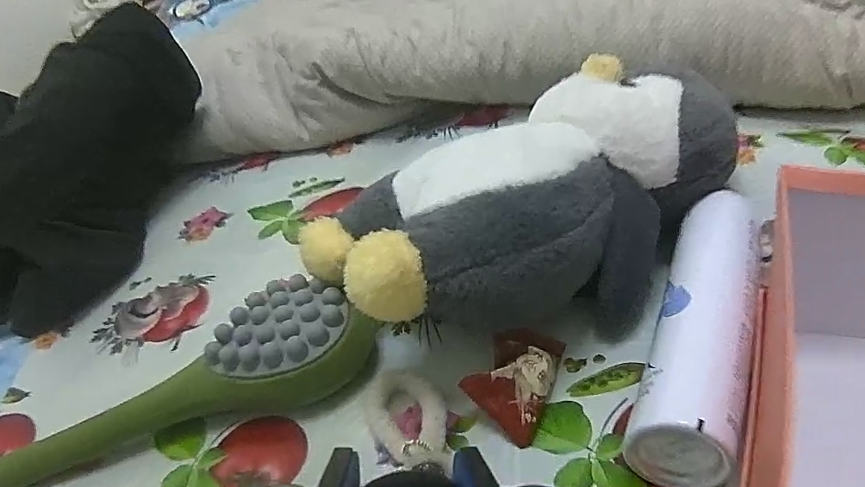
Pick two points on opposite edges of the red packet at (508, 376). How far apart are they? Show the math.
Real size: about 5.8 cm
Edge pixels: (492, 420), (527, 329)
Apparent size = sqrt((527 - 492)^2 + (420 - 329)^2) = 97 px
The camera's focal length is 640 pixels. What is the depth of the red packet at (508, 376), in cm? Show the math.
Distance from the camera = focal length * real size / apparent size = 640 * 5.8 / 97 = 38.3 cm
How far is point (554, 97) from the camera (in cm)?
41.6
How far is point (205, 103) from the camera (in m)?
0.696
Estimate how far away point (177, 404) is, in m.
0.412
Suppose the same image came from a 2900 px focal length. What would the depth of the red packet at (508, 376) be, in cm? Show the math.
Distance from the camera = focal length * real size / apparent size = 2900 * 5.8 / 97 = 173.4 cm
